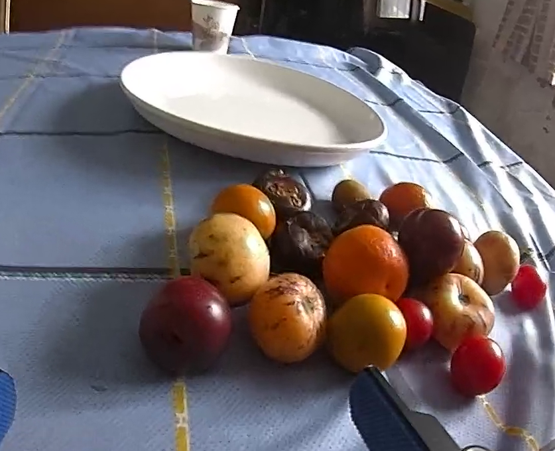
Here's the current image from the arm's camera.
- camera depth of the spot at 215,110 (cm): 39.5
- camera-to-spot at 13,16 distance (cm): 103.1
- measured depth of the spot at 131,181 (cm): 27.1
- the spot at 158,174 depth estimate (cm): 28.6
